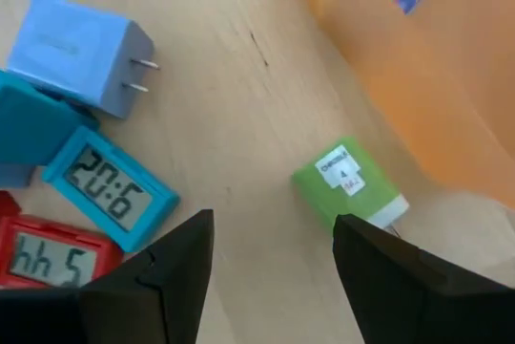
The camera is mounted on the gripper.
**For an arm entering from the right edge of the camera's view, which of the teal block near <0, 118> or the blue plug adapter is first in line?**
The blue plug adapter.

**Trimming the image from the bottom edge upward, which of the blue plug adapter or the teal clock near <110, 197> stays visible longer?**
The blue plug adapter.

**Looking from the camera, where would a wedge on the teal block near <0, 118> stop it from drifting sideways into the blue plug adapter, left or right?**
Right.

